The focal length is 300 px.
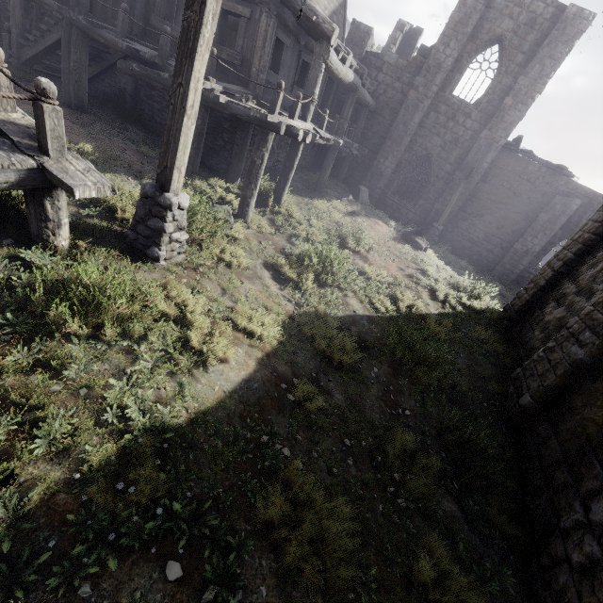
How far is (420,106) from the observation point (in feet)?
56.6

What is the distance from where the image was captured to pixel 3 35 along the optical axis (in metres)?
10.0

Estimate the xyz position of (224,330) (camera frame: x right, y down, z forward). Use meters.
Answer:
(-1.14, 0.43, 4.47)

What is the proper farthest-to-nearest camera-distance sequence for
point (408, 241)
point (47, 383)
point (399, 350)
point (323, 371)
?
point (408, 241) → point (399, 350) → point (323, 371) → point (47, 383)

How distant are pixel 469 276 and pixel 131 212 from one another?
1611 centimetres

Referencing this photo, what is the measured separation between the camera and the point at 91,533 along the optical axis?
2131mm

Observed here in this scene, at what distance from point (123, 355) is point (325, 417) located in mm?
2888

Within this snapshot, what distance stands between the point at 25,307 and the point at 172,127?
2957mm

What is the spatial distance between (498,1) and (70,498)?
2380 centimetres

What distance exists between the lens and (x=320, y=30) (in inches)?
350

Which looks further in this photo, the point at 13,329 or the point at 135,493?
the point at 13,329

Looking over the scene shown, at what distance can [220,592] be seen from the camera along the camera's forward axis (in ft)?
7.29

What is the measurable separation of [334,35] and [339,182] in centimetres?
964

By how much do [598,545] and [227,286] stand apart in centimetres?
643

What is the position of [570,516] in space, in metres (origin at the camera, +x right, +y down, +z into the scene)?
(3.90, 3.12, 4.38)

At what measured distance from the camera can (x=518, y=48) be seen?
606 inches

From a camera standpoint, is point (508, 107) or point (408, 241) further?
point (508, 107)

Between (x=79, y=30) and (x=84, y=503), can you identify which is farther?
(x=79, y=30)

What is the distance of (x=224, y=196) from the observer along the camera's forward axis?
9.49m

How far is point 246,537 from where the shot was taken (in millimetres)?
2697

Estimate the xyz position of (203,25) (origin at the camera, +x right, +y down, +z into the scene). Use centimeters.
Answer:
(-119, -337, 369)

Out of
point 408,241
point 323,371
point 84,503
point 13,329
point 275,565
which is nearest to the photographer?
point 84,503

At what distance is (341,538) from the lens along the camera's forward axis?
2908 millimetres
